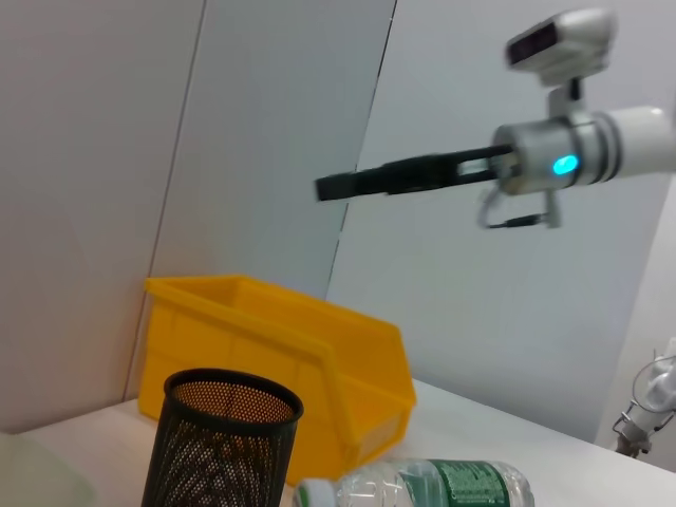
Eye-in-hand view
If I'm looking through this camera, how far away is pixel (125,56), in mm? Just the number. 482
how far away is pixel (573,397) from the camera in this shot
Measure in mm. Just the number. 824
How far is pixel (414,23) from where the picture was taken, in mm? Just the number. 899
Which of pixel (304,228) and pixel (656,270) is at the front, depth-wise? pixel (304,228)
